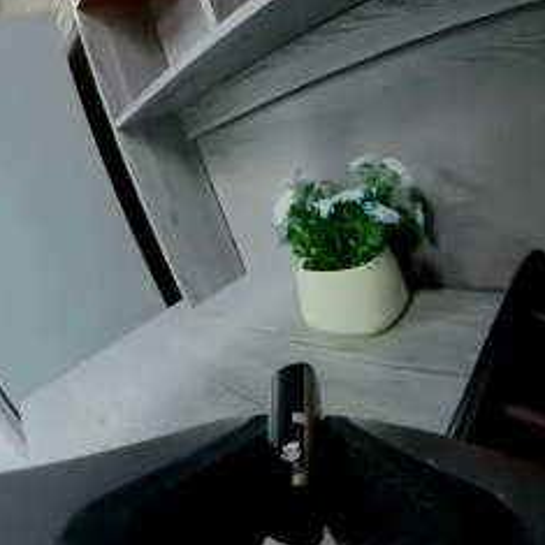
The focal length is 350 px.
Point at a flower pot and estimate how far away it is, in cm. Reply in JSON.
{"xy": [365, 300], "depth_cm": 36.2}
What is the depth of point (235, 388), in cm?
35.6
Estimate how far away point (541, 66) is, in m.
0.242
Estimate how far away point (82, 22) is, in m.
0.447
